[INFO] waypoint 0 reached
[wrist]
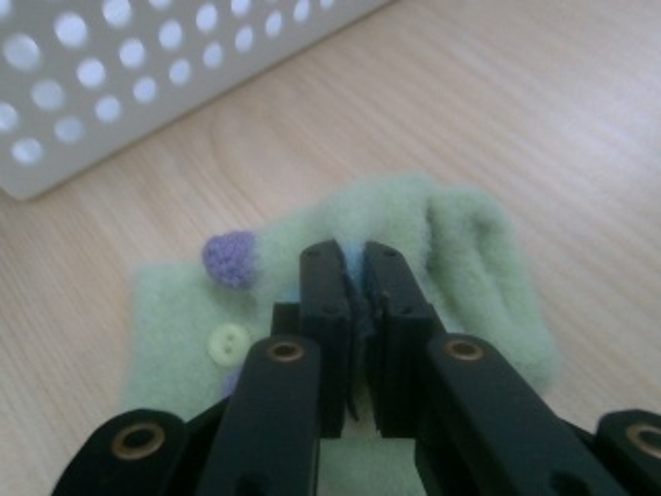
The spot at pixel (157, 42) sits 15 cm from the camera.
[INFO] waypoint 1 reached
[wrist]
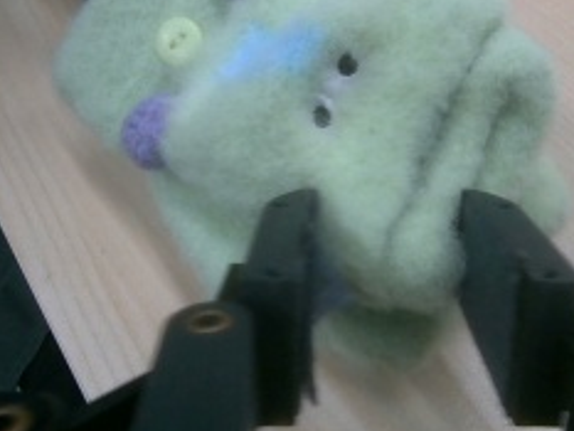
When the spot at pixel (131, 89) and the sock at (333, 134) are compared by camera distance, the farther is the spot at pixel (131, 89).
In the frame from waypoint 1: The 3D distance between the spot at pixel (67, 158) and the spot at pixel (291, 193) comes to 10 cm.
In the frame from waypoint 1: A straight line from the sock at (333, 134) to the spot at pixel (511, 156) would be 3 cm long.
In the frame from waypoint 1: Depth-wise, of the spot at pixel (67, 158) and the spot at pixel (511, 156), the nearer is the spot at pixel (511, 156).
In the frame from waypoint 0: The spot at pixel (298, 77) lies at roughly 20 cm from the camera.
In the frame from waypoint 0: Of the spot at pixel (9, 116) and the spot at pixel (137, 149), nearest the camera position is the spot at pixel (9, 116).
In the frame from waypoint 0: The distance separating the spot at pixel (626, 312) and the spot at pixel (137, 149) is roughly 19 cm.
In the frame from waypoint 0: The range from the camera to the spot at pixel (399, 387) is 8 cm.
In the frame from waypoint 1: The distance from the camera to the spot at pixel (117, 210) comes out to 16 cm.
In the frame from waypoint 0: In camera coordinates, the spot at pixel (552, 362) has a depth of 13 cm.
